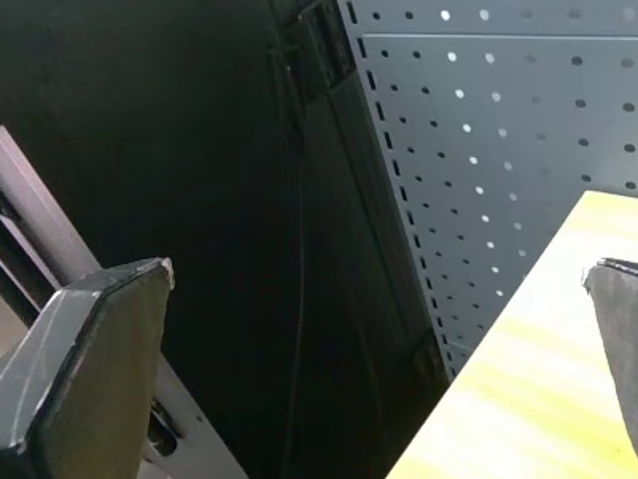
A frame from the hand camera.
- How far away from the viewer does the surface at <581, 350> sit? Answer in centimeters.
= 31.2
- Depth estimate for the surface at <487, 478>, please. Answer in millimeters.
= 276
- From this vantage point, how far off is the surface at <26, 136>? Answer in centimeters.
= 40.5
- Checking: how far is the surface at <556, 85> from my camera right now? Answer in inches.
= 15.1
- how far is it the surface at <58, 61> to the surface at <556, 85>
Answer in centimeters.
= 32.0
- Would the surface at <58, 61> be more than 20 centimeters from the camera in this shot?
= yes
